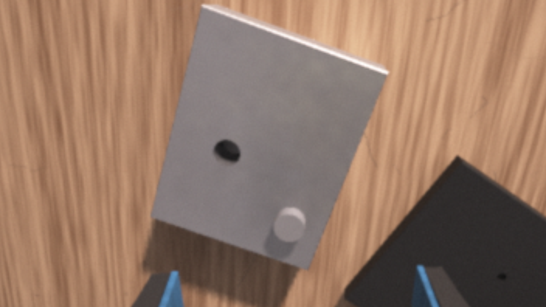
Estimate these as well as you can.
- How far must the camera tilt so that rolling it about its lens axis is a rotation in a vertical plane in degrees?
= 71
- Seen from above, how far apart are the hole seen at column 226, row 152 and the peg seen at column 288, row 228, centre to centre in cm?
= 4
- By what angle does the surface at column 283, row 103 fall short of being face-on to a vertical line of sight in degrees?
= 0
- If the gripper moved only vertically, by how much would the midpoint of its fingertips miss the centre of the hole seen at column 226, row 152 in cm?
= 5
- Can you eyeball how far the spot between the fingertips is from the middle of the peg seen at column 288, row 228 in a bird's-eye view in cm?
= 1
